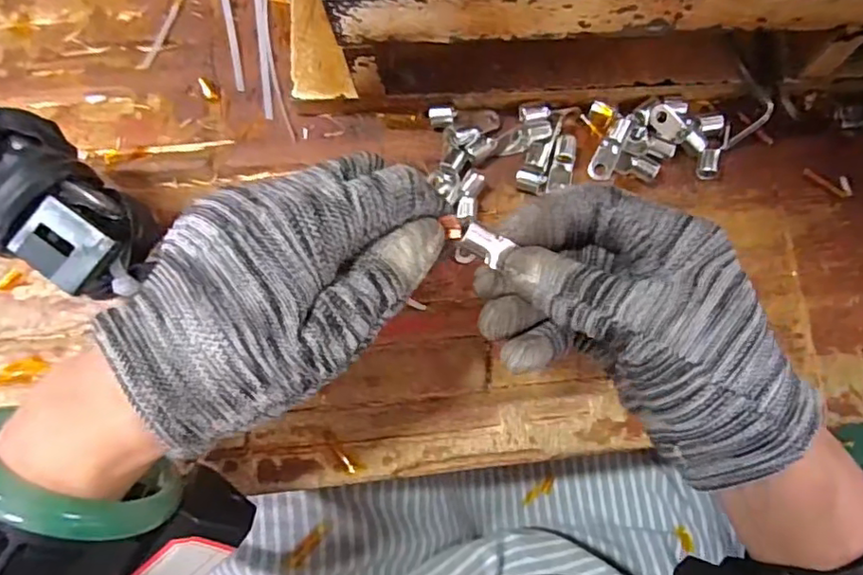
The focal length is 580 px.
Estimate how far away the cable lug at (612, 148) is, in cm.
29.7
